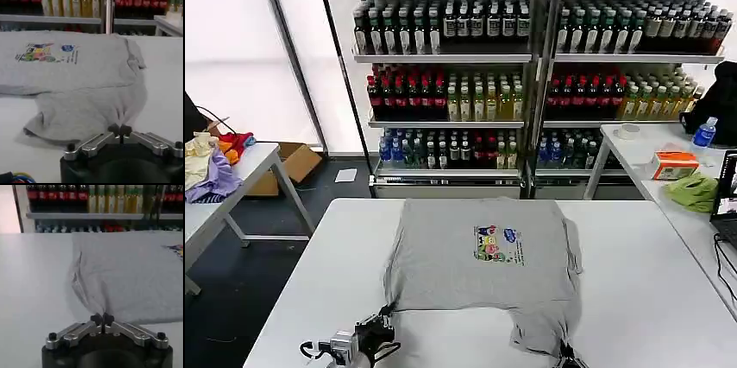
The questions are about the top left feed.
depth of the bunched fabric at pixel column 89, row 110
Roughly 25cm
depth of the spot at column 0, row 157
Roughly 19cm
depth of the spot at column 32, row 135
Roughly 22cm
depth of the spot at column 55, row 73
Roughly 36cm
depth of the spot at column 172, row 86
Roughly 31cm
depth of the spot at column 53, row 131
Roughly 22cm
what depth is the spot at column 150, row 13 at
Roughly 131cm
From this vantage point, how far off is the spot at column 57, row 17?
Roughly 128cm
